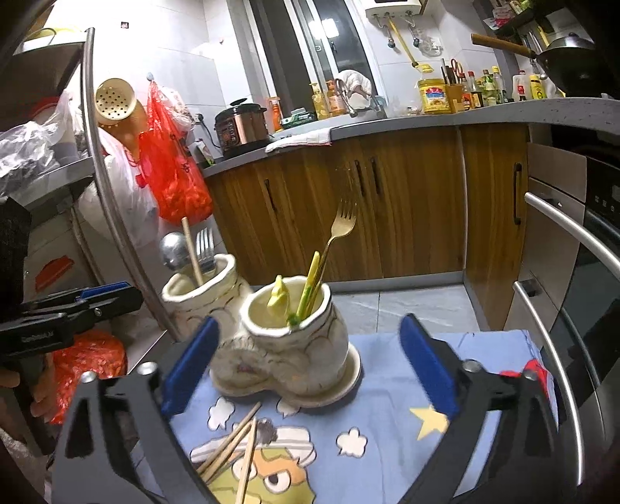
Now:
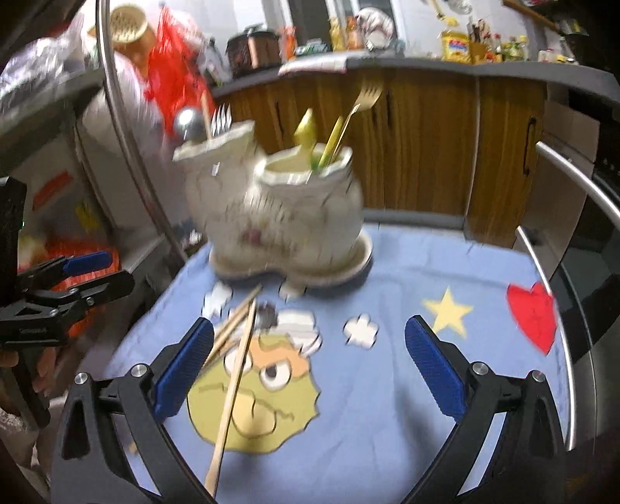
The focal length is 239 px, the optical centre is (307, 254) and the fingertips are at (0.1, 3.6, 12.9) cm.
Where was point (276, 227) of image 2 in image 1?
[266, 366]
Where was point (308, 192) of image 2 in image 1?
[291, 339]
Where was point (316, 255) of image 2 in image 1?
[305, 387]
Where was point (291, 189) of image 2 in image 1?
[274, 339]
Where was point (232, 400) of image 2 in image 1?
[242, 500]
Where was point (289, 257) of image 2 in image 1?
[281, 385]
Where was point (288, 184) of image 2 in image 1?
[270, 336]
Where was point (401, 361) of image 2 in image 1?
[388, 467]
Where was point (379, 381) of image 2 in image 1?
[369, 485]
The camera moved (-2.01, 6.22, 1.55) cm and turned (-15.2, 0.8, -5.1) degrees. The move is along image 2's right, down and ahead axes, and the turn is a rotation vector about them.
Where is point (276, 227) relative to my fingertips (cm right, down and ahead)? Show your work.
Match in image 1: (266, 366)
Lens distortion: too large to triangulate
Depth ~ 19.1 cm
Right of the camera = (x - centre x) * depth / focal length = (276 - 307) * 19.1 / 239 = -2.5 cm
Down from the camera = (y - centre y) * depth / focal length = (227 - 254) * 19.1 / 239 = -2.2 cm
Offset = (right, down, depth) - fingertips = (-2.5, -2.2, 19.1) - (0.1, 3.6, 12.9) = (-2.6, -5.8, 6.2) cm
Between the fingers? no
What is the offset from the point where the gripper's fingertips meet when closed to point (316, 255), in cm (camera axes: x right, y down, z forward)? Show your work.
Match in image 1: (305, 387)
Lens distortion: too large to triangulate
Depth ~ 20.0 cm
Right of the camera = (x - centre x) * depth / focal length = (316 - 307) * 20.0 / 239 = 0.8 cm
Down from the camera = (y - centre y) * depth / focal length = (255 - 254) * 20.0 / 239 = 0.1 cm
Offset = (right, down, depth) - fingertips = (0.8, 0.1, 20.0) - (0.1, 3.6, 12.9) = (0.7, -3.5, 7.1) cm
Between the fingers? no
